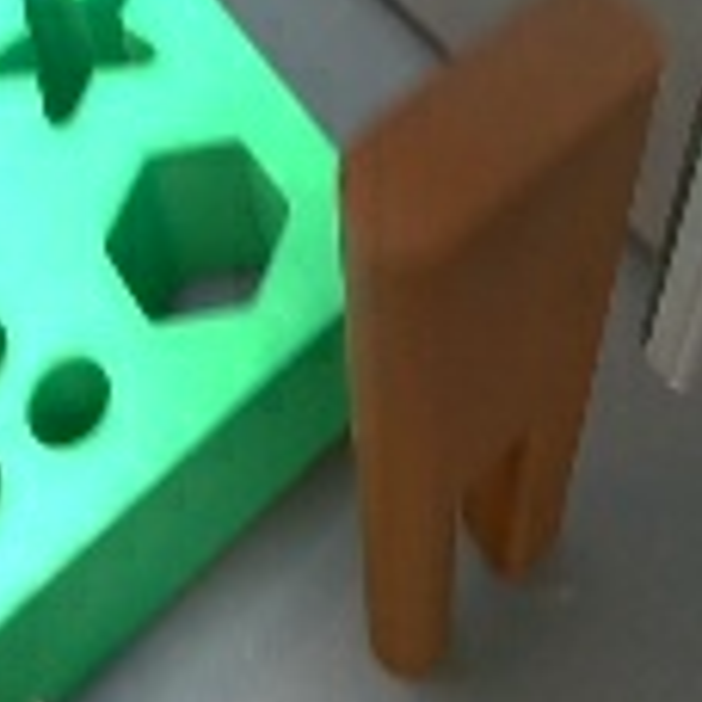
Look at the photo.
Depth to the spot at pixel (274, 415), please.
I'd say 27.2 cm.
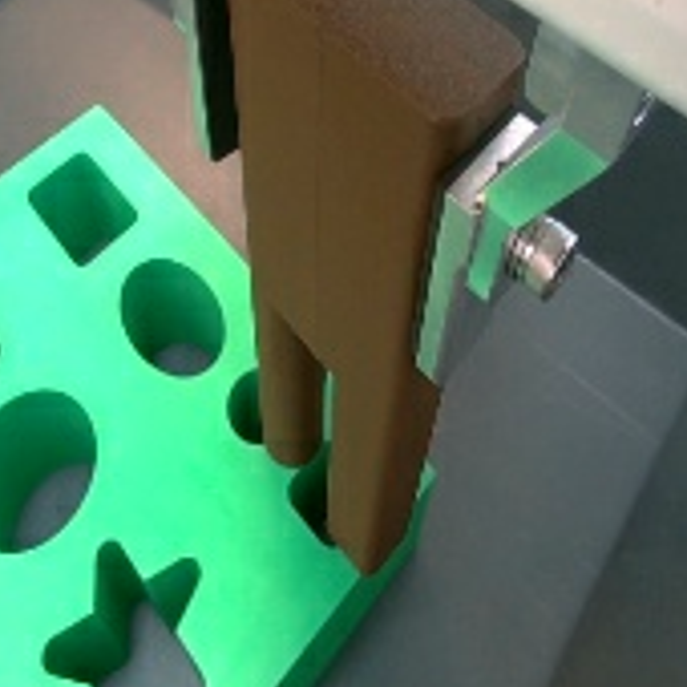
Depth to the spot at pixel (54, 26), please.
I'd say 43.7 cm.
